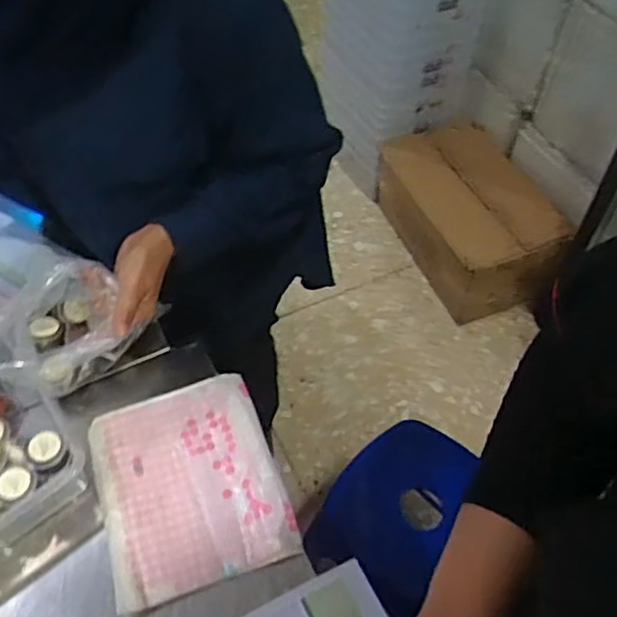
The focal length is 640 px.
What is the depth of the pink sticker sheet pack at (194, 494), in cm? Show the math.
Edges: (147, 399), (211, 584)
True size ~ 20.1 cm
Apparent size = sqrt((211 - 147)**2 + (584 - 399)**2) = 196 px
Distance from the camera = focal length * true size / apparent size = 640 * 20.1 / 196 = 65.6 cm
